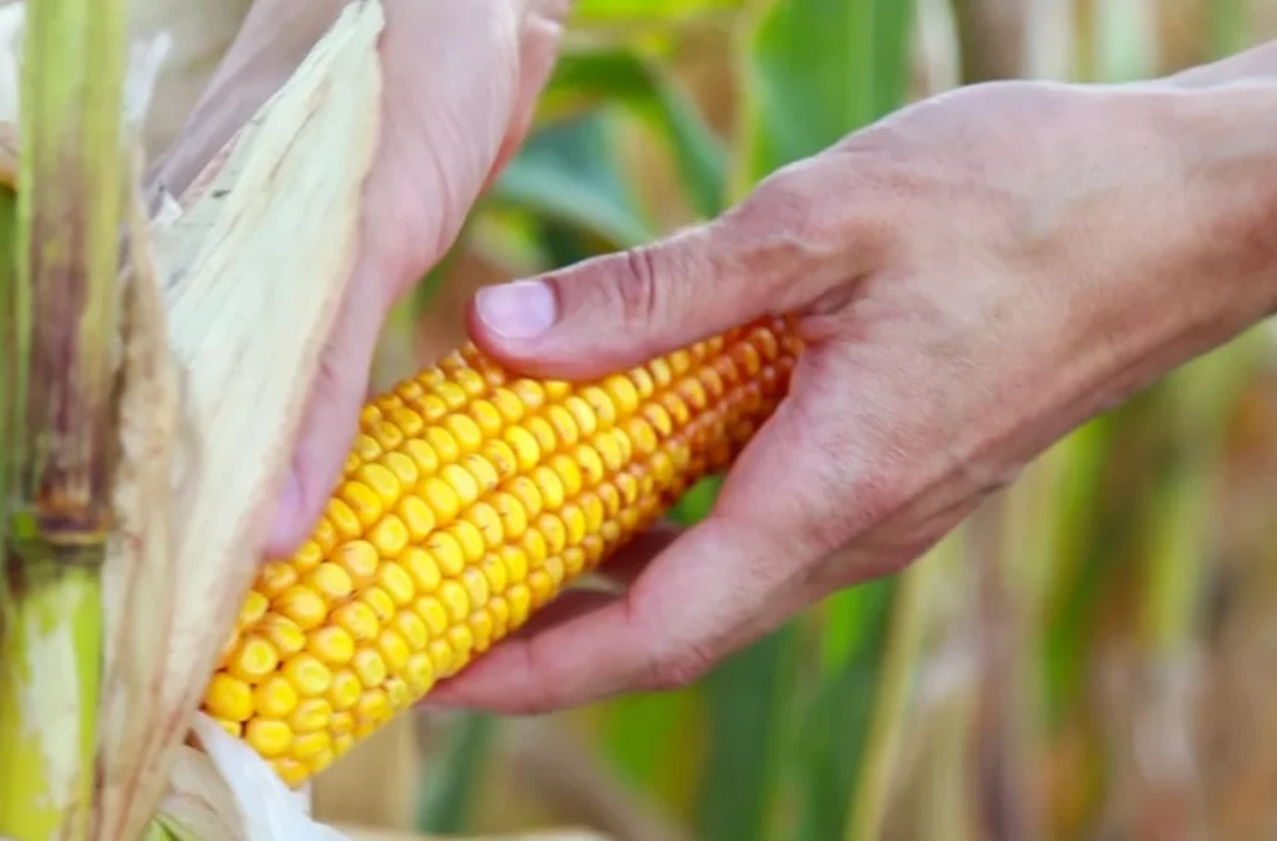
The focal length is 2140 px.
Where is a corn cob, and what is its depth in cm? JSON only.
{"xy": [473, 530], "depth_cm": 38.1}
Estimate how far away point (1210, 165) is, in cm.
44.7
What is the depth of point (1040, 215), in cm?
43.6
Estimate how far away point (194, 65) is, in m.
0.483
